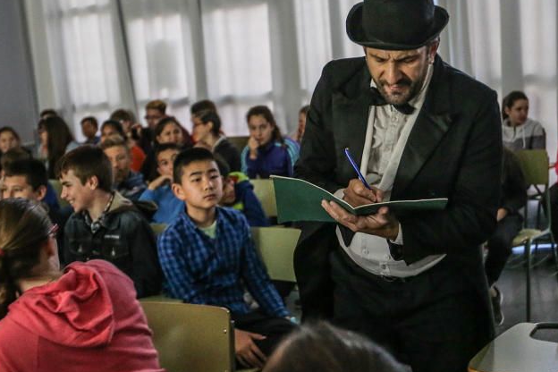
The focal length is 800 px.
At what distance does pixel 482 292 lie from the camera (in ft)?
6.88

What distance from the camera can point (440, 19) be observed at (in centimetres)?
196

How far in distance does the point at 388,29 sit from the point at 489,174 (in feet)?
1.42

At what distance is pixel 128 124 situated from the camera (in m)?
7.14

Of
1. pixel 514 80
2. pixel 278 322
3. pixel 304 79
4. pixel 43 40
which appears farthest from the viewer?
pixel 43 40

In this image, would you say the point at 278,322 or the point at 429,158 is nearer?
the point at 429,158

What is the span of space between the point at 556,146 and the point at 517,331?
4513mm

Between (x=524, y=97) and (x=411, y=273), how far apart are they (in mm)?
4400

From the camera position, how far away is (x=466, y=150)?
1.99 meters

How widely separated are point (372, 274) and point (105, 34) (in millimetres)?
7491

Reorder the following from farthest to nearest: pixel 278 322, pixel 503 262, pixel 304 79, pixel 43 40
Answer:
pixel 43 40, pixel 304 79, pixel 503 262, pixel 278 322

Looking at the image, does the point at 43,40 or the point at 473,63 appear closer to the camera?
the point at 473,63

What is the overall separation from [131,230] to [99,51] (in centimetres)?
622

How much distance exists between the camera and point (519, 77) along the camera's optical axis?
6.51 metres

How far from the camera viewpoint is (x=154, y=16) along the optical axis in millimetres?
8619

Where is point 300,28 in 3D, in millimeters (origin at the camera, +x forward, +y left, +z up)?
(7673, -201, 1482)

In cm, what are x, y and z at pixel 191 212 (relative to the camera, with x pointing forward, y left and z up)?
(304, 33, -10)

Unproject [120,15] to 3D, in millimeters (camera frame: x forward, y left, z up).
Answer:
(8797, 1740, 1865)

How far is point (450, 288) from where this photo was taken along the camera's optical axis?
2.02m

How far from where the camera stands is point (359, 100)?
2056 millimetres

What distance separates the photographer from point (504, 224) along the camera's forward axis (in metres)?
4.35

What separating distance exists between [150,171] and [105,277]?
4.22 meters
